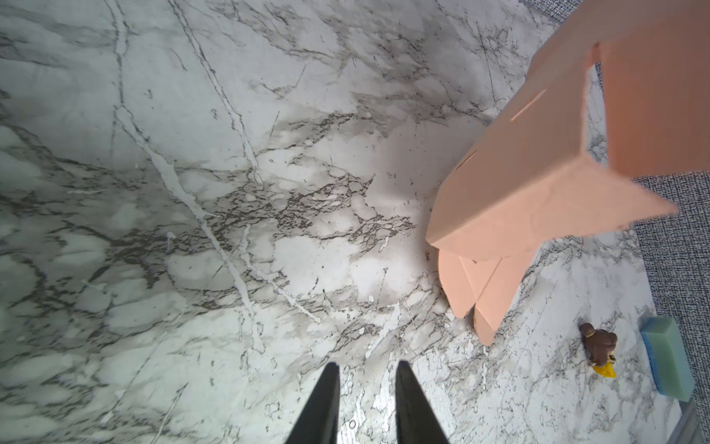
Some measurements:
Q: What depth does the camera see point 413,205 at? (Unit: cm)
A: 24.1 cm
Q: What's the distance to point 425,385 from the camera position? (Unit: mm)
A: 214 mm
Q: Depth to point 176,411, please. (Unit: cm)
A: 14.0 cm
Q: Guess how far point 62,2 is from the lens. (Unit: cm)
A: 15.0 cm
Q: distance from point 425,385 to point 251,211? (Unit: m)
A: 0.188 m
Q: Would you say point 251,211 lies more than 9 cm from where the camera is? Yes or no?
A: yes
